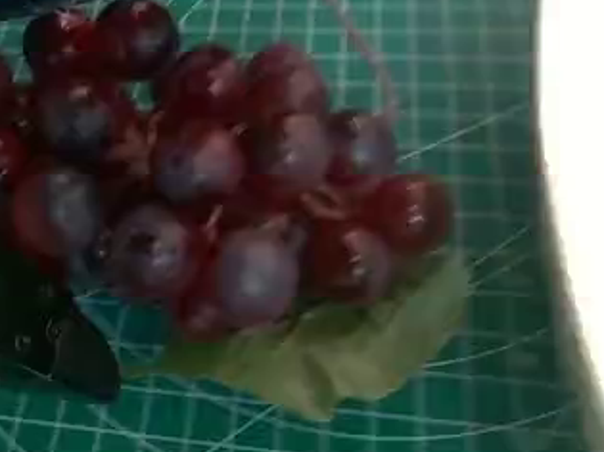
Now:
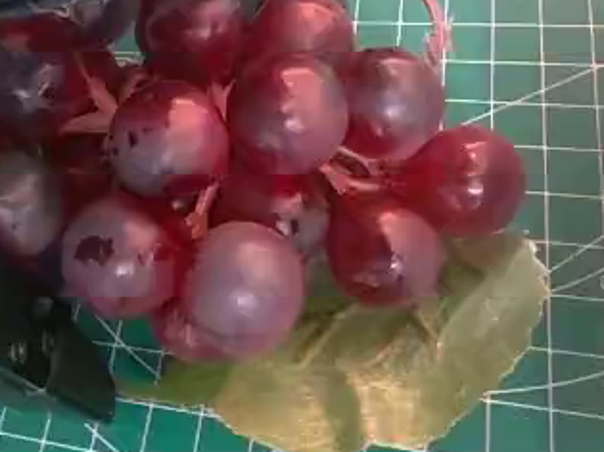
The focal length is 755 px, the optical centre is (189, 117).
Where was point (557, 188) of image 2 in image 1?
[468, 216]
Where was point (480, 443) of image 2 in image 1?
[416, 406]
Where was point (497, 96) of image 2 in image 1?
[420, 141]
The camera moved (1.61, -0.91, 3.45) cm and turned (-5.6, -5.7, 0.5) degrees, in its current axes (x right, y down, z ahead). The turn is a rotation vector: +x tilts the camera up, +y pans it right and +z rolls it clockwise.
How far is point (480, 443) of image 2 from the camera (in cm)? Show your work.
Same point in image 1: (416, 406)
Lens distortion: small
Corrected for the turn = (416, 406) rotated by (5.6, 5.7, -0.5) degrees = (494, 330)
Disparity in y = 330 − 443 = -113 px
Pixels from centre = 330 − 117 = 213 px
Depth = (focal length × move down − pixels from centre × move ahead) / disparity = (755 × (-0.91) − 213 × 3.45) / (-113) = (-687.05 − 734.85) / (-113) = -1421.9 / (-113) = 12.6 cm
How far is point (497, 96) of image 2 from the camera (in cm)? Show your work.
Same point in image 1: (420, 141)
Lens distortion: small
Corrected for the turn = (420, 141) rotated by (5.6, 5.7, -0.5) degrees = (505, 64)
Disparity in y = 64 − 96 = -32 px
Pixels from centre = 64 − 117 = -53 px
Depth = (focal length × move down − pixels from centre × move ahead) / disparity = (755 × (-0.91) − (-53) × 3.45) / (-32) = (-687.05 − (-182.85)) / (-32) = -504.2 / (-32) = 15.8 cm
